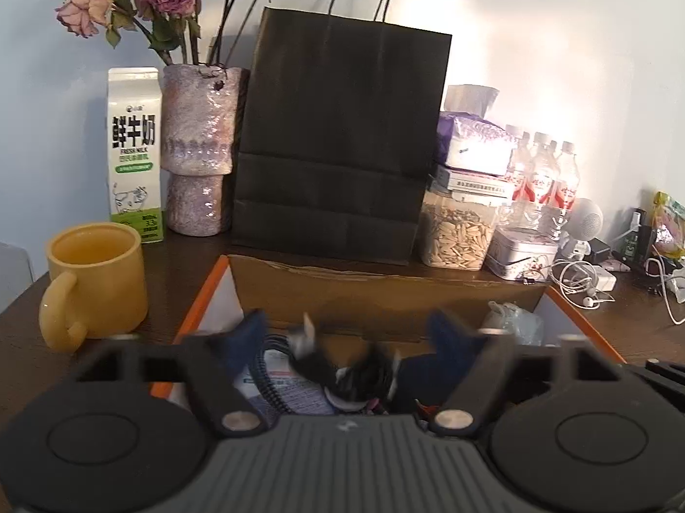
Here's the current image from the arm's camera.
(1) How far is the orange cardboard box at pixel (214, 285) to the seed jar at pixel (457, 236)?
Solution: Approx. 35.5 centimetres.
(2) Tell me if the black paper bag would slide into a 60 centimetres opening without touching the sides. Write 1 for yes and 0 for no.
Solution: 1
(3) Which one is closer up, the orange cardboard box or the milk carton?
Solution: The orange cardboard box.
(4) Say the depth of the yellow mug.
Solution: Approx. 24.0 centimetres.
